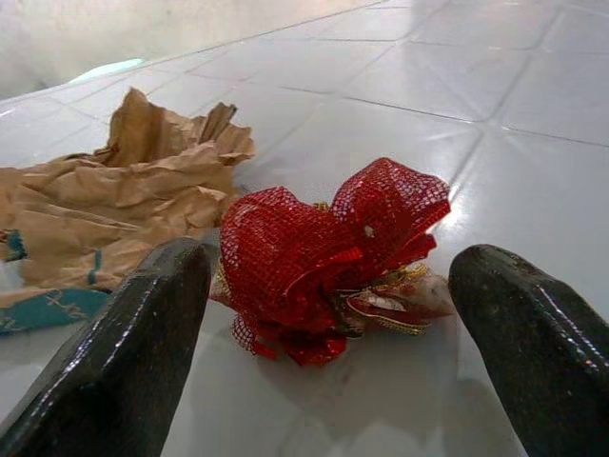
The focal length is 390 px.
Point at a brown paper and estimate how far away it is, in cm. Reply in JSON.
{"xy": [157, 186], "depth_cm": 19.2}
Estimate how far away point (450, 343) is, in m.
0.11
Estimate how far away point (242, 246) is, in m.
0.11
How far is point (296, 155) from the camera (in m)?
0.23
